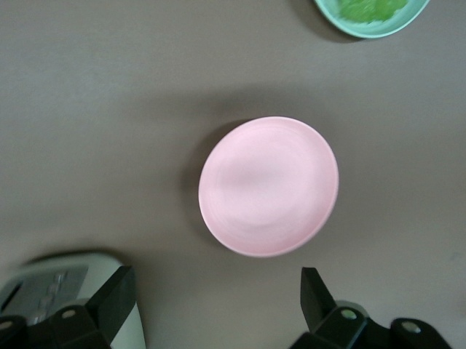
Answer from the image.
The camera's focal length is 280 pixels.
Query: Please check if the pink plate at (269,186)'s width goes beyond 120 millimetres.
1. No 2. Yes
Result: 2.
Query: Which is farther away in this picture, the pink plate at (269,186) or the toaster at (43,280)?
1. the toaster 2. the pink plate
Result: 2.
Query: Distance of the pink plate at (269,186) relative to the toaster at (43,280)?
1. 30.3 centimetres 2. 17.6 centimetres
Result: 1.
